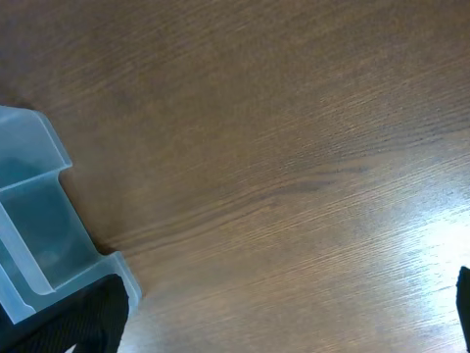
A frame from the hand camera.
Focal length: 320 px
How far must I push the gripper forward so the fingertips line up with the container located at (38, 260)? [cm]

13.4

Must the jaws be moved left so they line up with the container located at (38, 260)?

Yep

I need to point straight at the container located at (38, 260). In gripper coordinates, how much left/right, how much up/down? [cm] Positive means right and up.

-19.9, -10.1

